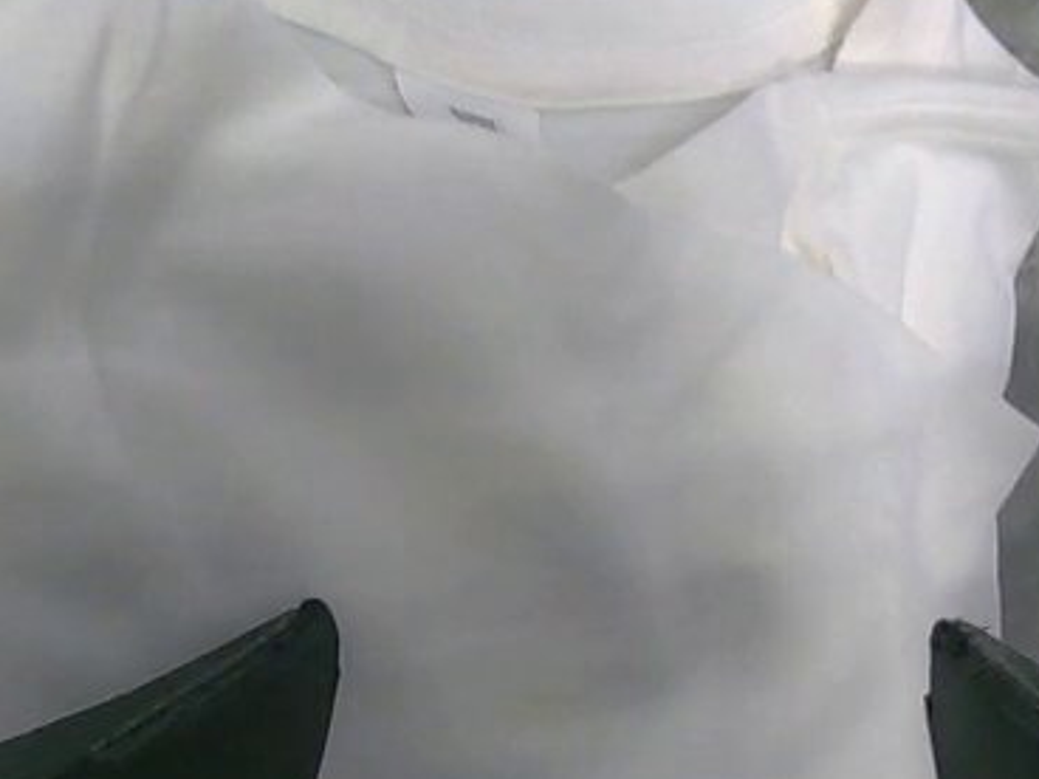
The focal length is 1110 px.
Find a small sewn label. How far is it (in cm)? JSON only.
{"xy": [433, 100], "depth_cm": 16.2}
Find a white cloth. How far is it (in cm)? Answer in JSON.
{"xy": [176, 340], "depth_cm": 13.9}
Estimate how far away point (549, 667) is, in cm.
18.2
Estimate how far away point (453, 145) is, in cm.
15.9
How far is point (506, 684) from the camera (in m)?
0.177
